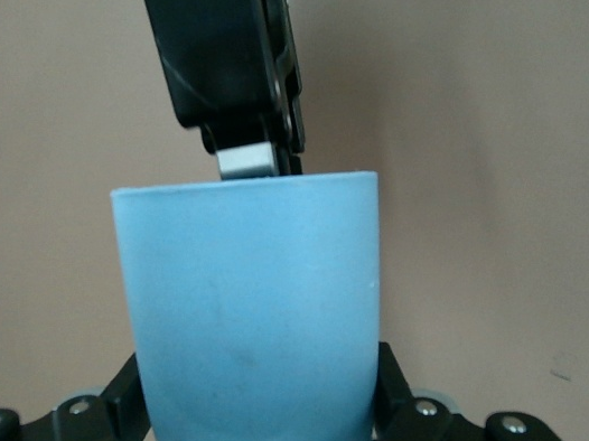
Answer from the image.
the spot at 334,94-the spot at 347,226 closer to camera: the spot at 347,226
the spot at 244,185-the spot at 579,26 closer to camera: the spot at 244,185
the spot at 552,18-the spot at 312,228 closer to camera: the spot at 312,228
range to the spot at 162,338: 11.0 centimetres
range the spot at 347,226 to the spot at 244,185: 3.0 centimetres
